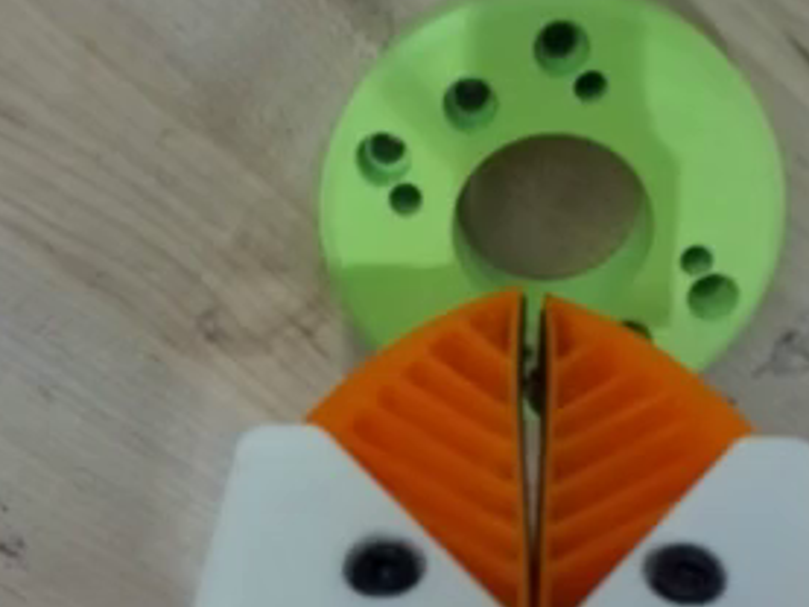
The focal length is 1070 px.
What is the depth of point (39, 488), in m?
0.25
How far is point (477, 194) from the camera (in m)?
0.22
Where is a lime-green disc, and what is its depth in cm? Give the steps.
Pixel: (547, 56)
Edge pixels: (332, 151), (783, 184)
Size in the image = sqrt((783 - 332)**2 + (184 - 151)**2) = 452 px
True size ~ 8.5 cm
Depth = focal length * true size / size in the image = 1070 * 8.5 / 452 = 20.1 cm
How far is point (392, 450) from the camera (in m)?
0.14
